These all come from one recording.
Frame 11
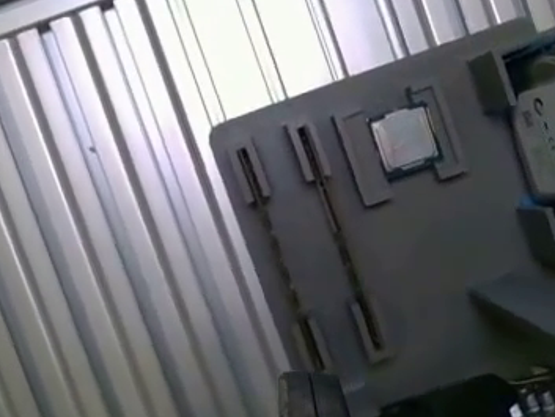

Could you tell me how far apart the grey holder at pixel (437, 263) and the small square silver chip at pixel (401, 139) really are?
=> about 7.9 cm
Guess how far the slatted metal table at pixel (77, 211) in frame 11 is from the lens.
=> about 37.0 cm
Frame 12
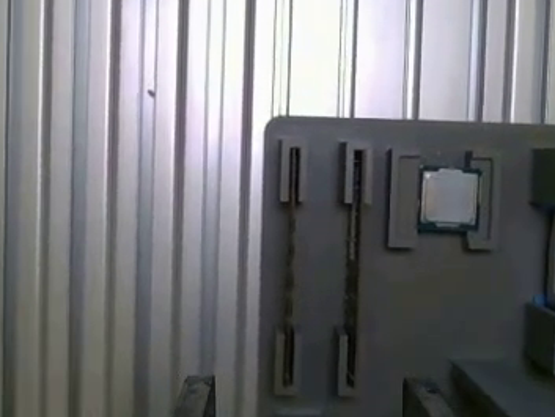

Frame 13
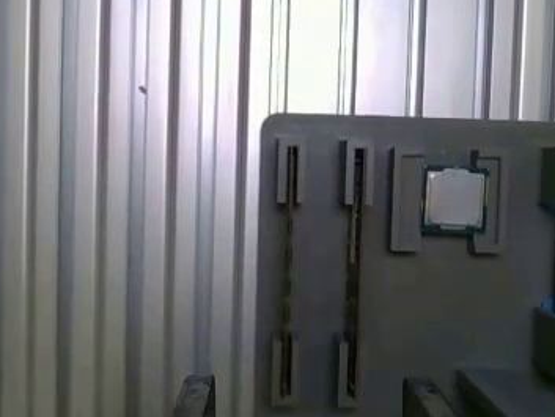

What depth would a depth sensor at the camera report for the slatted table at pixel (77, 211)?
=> about 35.1 cm
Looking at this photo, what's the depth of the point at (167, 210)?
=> about 35.4 cm
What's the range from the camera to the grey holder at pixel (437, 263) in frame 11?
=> about 37.5 cm
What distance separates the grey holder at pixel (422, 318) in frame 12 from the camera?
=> about 37.4 cm
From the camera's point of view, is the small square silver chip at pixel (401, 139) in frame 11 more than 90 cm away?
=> no
